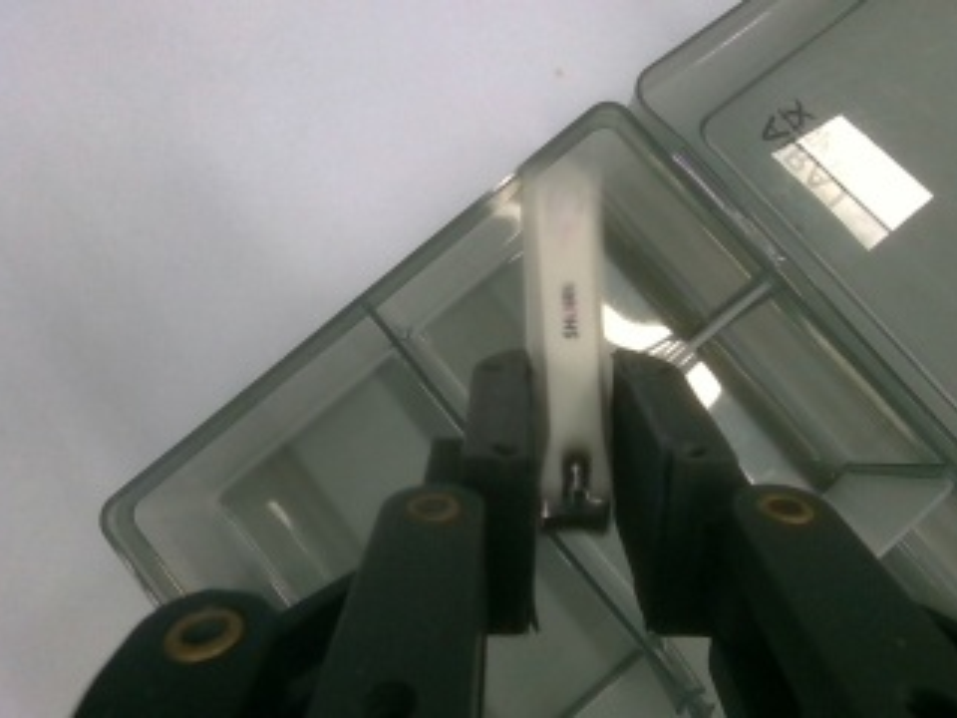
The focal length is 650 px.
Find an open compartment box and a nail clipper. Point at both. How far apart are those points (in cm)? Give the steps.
Open compartment box: pixel (327, 435), depth ~ 16.3 cm
Nail clipper: pixel (566, 339), depth ~ 8.5 cm
Offset in the image plane ~ 5.7 cm
Depth offset = 16.3 - 8.5 = 7.8 cm
Distance = sqrt(offset in the image plane**2 + depth offset**2) = sqrt(5.7**2 + 7.8**2) = 9.7 cm
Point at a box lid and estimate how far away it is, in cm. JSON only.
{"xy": [925, 225], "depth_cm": 16.2}
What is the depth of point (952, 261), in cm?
16.1
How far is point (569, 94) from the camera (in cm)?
17.6
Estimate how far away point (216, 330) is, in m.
0.170
